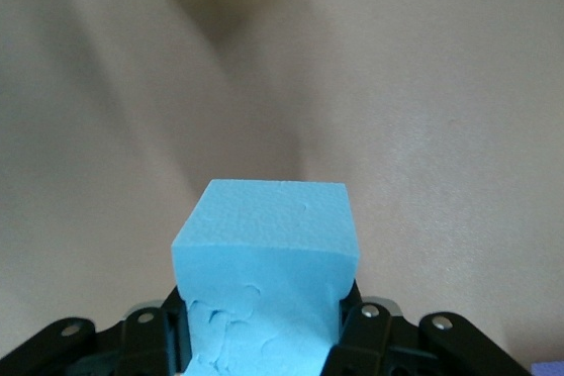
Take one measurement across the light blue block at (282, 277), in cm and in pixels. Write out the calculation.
Actual size ≈ 5.5 cm
Endpoints: (176, 277), (353, 277)
Apparent size = 353 − 176 = 177 px
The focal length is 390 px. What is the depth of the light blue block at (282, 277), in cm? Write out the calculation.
Distance = focal length × actual size / apparent size = 390 × 5.5 / 177 = 12.1 cm
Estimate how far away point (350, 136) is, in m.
0.231
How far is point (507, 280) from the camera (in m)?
0.236
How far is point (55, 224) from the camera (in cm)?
25.3
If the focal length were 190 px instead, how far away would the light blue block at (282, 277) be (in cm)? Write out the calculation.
Distance = focal length × actual size / apparent size = 190 × 5.5 / 177 = 5.9 cm
